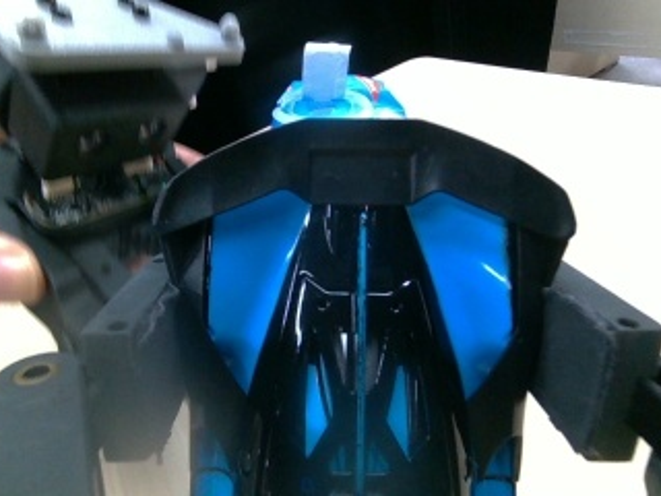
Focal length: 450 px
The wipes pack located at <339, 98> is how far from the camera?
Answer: 14.8 inches.
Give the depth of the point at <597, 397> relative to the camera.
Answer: 2.7 inches.
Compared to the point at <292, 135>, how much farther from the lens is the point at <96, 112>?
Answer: 1.7 inches.
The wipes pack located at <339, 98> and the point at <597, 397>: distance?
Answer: 13.5 inches.
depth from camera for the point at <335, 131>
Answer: 2.6 inches.
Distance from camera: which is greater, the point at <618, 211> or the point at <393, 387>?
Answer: The point at <618, 211>.
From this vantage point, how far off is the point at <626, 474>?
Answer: 7.1 inches.
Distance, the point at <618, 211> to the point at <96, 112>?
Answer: 12.2 inches.
